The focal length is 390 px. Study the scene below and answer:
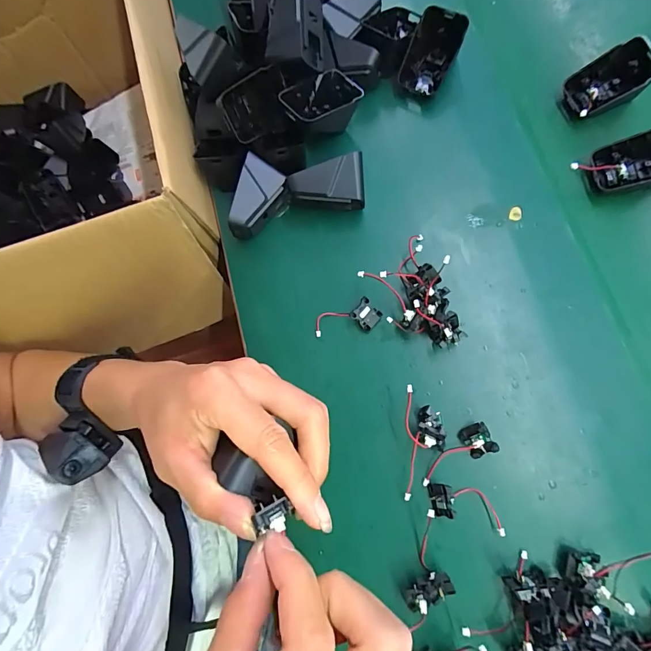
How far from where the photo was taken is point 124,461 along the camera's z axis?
1.194ft

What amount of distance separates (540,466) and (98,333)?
1.316 feet

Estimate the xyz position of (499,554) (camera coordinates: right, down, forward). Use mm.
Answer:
(127, 166, 279)

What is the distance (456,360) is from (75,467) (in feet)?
0.943

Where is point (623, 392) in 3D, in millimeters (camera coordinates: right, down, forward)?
(232, 51, 291)

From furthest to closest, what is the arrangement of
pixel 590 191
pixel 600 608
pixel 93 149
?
pixel 93 149, pixel 590 191, pixel 600 608

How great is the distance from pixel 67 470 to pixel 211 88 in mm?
324

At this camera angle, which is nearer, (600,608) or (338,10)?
(600,608)

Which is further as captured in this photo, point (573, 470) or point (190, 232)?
point (190, 232)

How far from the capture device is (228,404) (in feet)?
0.632

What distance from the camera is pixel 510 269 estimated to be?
1.060ft

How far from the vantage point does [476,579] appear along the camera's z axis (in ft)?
0.920

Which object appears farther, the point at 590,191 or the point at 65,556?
the point at 590,191

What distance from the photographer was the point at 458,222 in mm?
340

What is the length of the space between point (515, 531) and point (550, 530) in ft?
0.080

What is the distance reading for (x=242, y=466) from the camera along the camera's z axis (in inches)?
7.77

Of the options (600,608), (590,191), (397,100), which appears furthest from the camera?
(397,100)

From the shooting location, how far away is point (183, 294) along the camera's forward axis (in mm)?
386

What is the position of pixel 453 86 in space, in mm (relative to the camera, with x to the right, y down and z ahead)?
(122, -227, 359)

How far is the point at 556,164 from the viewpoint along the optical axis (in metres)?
0.344

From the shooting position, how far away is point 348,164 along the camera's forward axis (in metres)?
0.312

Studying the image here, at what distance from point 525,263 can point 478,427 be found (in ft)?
0.476

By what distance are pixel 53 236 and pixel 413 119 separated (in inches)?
12.89
